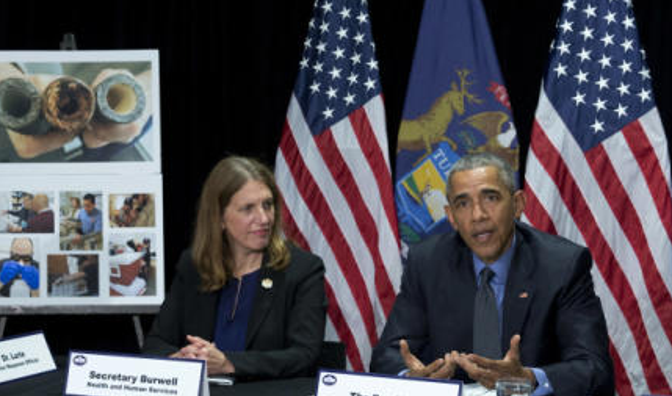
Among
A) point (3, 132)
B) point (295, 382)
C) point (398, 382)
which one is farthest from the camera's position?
point (3, 132)

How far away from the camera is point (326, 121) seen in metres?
5.34

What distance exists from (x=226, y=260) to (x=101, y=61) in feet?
5.43

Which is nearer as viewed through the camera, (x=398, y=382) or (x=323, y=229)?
(x=398, y=382)

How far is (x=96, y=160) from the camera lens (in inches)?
200

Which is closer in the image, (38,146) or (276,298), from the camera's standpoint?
(276,298)

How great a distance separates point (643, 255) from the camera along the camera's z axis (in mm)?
4954

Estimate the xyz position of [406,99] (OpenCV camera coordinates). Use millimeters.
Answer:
(263, -372, 5316)

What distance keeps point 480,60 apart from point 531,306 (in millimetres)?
1929

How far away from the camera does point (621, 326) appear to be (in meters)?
4.96

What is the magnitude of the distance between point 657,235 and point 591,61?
66cm

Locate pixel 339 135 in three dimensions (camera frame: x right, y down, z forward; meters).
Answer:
(0.01, -0.24, 5.32)

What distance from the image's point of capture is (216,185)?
3668 millimetres

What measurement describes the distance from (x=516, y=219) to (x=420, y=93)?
169 cm

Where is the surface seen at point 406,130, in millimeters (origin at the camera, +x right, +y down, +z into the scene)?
(260, -251, 5256)

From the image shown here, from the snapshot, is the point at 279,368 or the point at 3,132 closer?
the point at 279,368

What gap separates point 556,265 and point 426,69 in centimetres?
191

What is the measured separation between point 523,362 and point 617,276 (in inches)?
63.0

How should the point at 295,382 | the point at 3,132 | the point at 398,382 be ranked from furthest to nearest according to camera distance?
1. the point at 3,132
2. the point at 295,382
3. the point at 398,382

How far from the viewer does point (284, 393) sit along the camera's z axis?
3204 millimetres

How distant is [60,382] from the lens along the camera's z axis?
3308mm

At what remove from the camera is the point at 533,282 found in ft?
11.3

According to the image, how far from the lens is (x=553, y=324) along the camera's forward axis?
3.48 metres
